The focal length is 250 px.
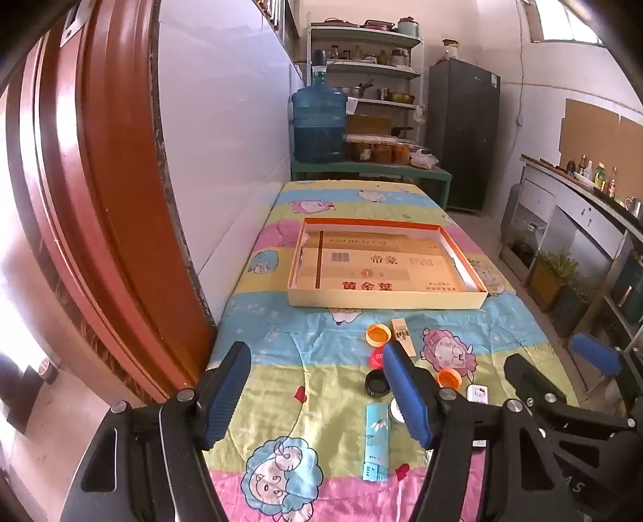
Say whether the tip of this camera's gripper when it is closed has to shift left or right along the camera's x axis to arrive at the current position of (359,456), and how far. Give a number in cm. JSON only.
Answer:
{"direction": "right", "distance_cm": 3.8}

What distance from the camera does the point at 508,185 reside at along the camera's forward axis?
165.4cm

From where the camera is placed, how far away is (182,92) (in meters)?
0.175

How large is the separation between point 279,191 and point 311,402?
0.710 m

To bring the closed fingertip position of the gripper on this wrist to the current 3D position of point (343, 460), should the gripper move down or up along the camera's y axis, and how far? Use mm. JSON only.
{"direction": "down", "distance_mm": 129}

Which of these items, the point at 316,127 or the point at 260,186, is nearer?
the point at 260,186

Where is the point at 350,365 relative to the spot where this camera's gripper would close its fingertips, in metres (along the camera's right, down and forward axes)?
(0.036, 0.061, 0.136)

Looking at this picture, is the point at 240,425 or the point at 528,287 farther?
the point at 528,287

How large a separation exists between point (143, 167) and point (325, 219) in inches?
15.01

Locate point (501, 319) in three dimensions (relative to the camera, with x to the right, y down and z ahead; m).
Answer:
(0.288, 0.060, 0.309)

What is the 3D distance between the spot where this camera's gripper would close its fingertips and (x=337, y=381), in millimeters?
141

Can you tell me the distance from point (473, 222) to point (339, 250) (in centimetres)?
206.8

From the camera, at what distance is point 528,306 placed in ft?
3.374

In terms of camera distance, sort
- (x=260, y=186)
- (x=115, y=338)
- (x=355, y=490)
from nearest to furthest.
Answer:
(x=355, y=490) < (x=115, y=338) < (x=260, y=186)

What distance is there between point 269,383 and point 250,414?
0.135 ft

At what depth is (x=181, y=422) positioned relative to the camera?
5.9 centimetres

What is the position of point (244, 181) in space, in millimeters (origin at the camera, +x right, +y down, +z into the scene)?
(-140, -188, 425)

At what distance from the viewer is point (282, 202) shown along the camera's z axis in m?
0.673

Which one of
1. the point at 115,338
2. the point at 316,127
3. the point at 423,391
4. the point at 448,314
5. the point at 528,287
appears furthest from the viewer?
the point at 528,287

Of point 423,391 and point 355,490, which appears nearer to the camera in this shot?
point 423,391

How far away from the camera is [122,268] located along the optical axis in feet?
0.504

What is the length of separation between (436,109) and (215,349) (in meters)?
2.378

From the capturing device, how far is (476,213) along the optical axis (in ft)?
6.754

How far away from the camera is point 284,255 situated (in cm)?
44.5

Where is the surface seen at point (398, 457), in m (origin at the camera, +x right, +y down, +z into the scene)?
(0.075, 0.165, 0.179)

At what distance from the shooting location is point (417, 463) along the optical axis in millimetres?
171

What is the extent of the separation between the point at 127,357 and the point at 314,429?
224mm
